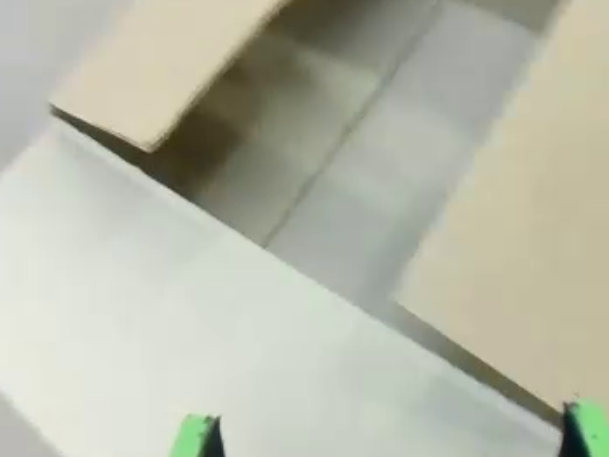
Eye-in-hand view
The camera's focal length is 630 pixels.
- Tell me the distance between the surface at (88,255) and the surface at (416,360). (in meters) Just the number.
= 0.163
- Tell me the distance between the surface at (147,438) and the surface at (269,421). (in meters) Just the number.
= 0.052
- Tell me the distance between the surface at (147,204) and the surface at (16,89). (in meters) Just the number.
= 0.276
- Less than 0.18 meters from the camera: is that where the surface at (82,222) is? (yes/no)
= No
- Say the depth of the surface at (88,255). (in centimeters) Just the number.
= 29.7
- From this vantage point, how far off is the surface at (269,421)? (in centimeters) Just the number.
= 25.1
